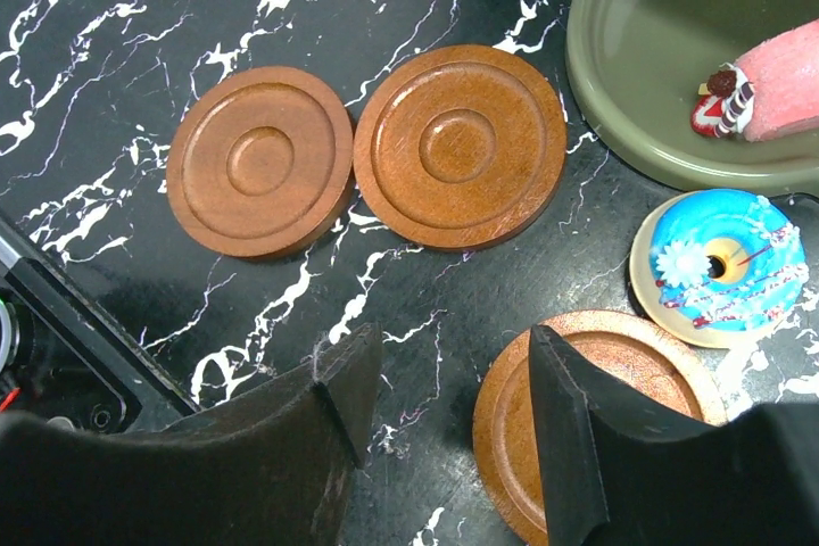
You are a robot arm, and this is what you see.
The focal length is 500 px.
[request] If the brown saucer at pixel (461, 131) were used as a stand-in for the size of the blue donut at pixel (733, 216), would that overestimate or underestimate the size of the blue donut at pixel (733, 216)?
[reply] overestimate
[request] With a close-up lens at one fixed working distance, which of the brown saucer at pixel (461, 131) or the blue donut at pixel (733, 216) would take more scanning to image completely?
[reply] the brown saucer
